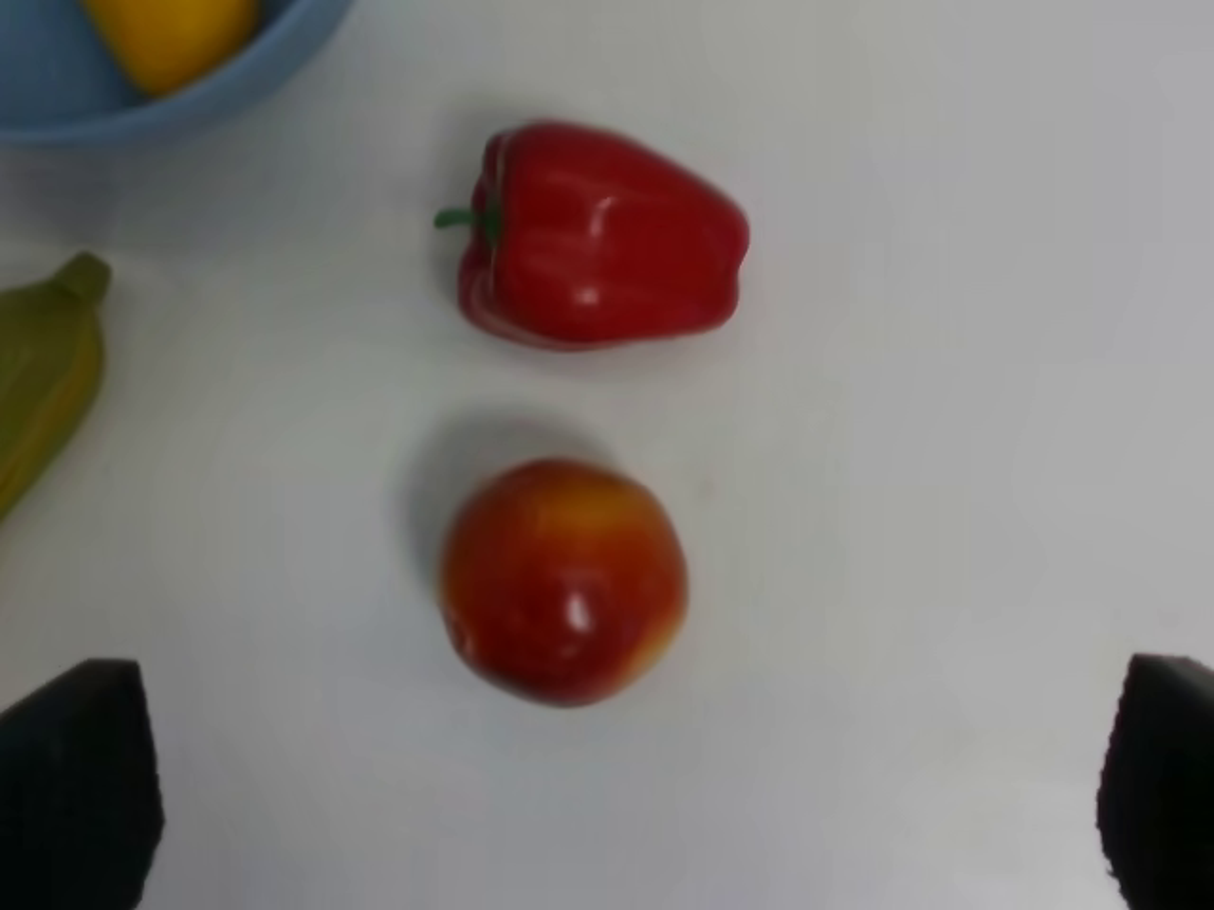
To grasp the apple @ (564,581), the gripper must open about 7.4 centimeters.
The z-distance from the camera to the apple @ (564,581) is 31.9 centimeters.
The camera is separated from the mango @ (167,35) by 34.6 centimeters.
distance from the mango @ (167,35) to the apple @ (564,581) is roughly 20.2 centimeters
